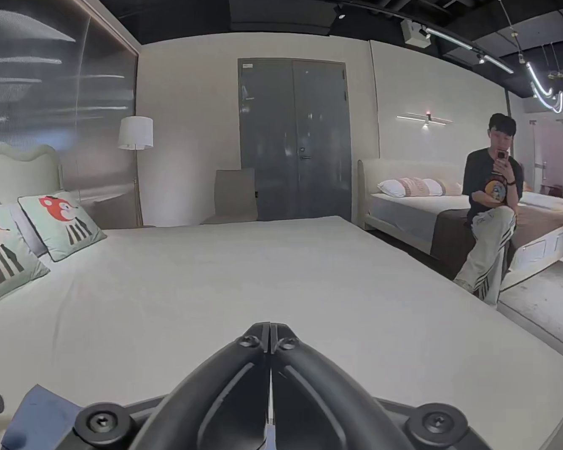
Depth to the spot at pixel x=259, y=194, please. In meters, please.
2.97
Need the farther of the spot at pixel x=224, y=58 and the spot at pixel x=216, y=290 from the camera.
spot at pixel x=224, y=58
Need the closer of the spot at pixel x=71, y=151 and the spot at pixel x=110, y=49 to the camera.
spot at pixel x=71, y=151
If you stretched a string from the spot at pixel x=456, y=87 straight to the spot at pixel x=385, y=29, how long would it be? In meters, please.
1.57
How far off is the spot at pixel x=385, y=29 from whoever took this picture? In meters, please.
2.66
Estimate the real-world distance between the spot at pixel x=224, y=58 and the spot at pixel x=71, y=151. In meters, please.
2.16
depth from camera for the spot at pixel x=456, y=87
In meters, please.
2.95
